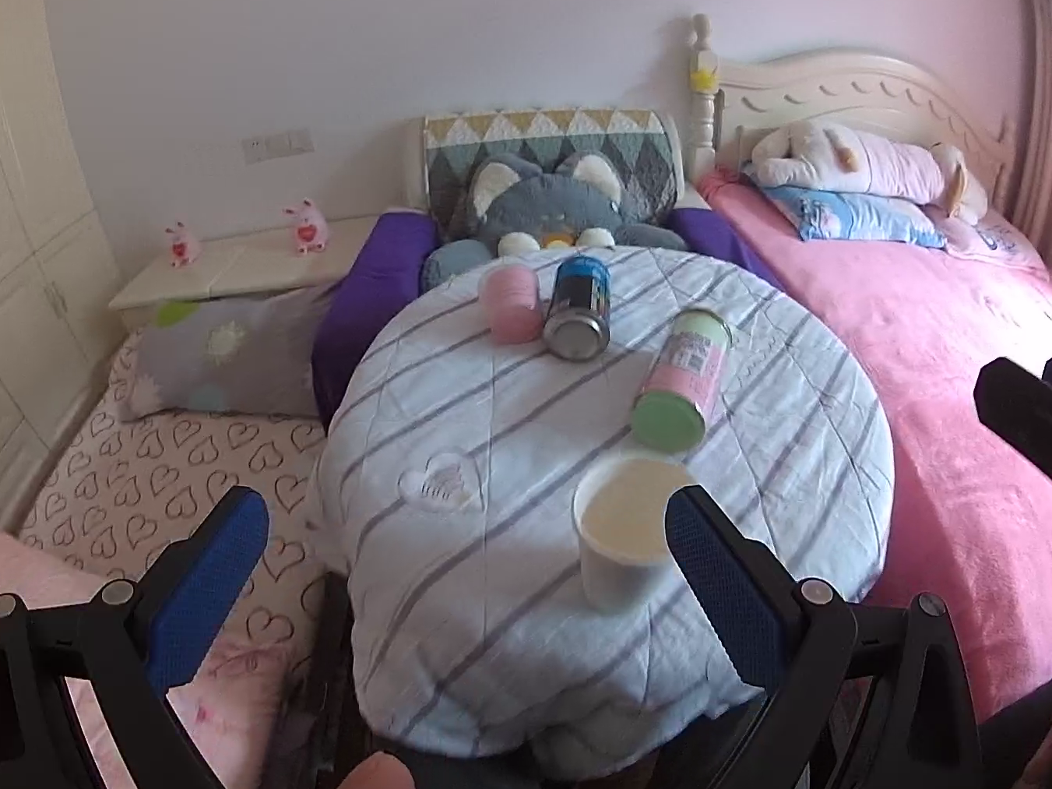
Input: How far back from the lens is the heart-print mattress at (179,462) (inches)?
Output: 38.3 inches.
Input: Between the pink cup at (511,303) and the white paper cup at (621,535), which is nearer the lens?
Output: The white paper cup.
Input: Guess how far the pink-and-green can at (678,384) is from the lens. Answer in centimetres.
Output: About 33.6 centimetres from the camera.
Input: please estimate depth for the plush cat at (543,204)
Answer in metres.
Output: It's 1.063 metres away.
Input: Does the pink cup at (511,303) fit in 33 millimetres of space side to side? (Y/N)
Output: N
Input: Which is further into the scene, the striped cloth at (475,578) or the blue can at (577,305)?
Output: My answer is the blue can.
